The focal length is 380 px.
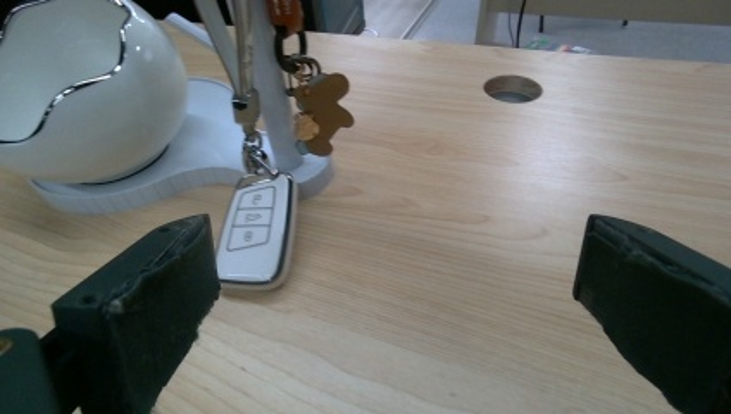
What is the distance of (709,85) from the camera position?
1.009ft

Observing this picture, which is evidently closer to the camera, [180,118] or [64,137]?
[64,137]

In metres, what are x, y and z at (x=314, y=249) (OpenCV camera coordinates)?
(-0.029, 0.024, 0.220)

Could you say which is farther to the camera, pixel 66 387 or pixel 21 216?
pixel 21 216

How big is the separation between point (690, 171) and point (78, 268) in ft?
1.27

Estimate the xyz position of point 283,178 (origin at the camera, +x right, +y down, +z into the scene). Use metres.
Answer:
(-0.046, -0.017, 0.215)

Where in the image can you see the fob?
[257,230]

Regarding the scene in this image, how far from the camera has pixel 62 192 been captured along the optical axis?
0.837 ft

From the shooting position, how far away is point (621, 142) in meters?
0.27

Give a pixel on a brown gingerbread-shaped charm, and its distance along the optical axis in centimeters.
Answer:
(323, 107), 22.9 centimeters

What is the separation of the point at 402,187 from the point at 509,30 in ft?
5.82

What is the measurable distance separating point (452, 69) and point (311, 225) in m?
0.23

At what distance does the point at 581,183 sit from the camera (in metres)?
0.24

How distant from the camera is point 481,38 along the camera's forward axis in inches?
55.06

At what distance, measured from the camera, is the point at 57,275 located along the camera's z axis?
0.731 ft

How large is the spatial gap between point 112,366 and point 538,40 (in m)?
2.17

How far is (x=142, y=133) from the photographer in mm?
230

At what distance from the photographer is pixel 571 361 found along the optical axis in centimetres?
16.5

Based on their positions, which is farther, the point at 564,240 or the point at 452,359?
the point at 564,240
